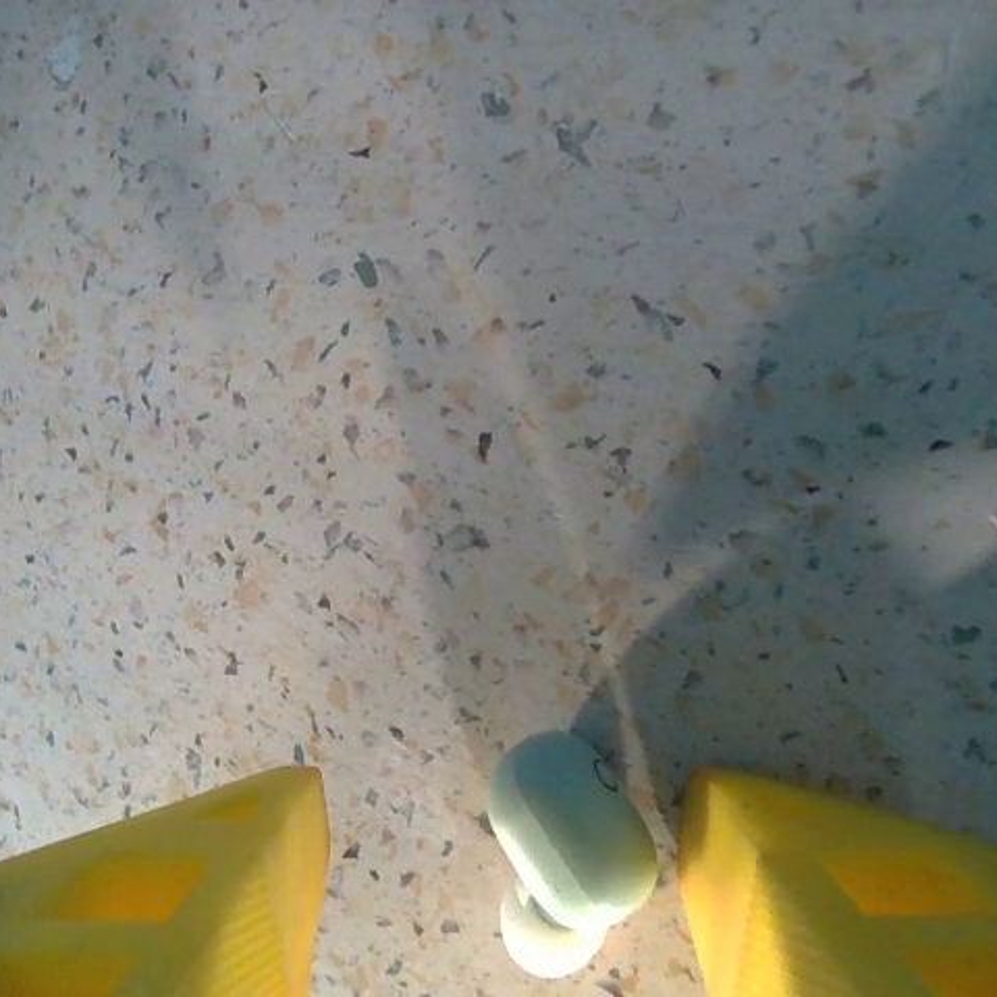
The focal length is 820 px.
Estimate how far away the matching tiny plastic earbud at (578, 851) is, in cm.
9.3
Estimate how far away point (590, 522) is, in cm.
9.7
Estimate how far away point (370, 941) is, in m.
0.112
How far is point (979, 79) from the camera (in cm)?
7.9
